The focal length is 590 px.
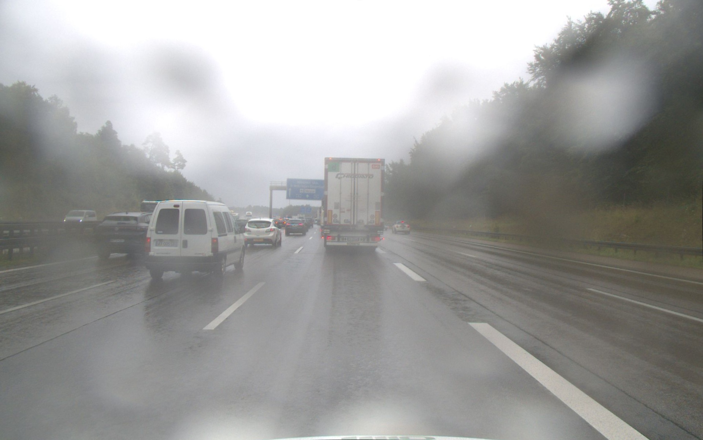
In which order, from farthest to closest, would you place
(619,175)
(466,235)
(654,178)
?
1. (466,235)
2. (619,175)
3. (654,178)

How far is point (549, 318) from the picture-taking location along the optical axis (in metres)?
9.57

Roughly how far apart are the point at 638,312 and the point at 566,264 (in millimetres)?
11901

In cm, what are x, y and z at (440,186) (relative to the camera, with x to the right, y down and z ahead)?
(349, -122, 2487)

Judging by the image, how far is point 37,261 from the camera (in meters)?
19.9

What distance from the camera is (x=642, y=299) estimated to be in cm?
1212

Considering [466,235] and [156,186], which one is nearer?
[156,186]

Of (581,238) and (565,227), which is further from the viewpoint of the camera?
(565,227)

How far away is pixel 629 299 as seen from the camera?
12.1 meters

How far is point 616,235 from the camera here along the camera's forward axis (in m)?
34.1

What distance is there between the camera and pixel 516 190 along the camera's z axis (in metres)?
78.1

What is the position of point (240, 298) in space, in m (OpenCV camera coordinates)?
(-2.24, 1.50, 11.37)

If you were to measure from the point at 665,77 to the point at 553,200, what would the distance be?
27239 mm

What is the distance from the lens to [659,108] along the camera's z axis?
37.0 m

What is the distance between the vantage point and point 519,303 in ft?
37.4

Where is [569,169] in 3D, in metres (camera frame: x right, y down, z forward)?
(21.35, -4.52, 59.47)

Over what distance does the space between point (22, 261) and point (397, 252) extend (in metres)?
14.0

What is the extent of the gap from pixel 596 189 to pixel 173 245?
147 feet

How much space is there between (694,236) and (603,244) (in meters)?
5.44

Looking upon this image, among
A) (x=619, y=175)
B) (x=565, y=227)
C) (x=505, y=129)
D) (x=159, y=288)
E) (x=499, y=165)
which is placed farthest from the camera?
(x=499, y=165)

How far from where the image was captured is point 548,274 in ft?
57.7

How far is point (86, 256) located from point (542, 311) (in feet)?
61.9

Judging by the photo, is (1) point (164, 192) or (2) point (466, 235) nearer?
(1) point (164, 192)
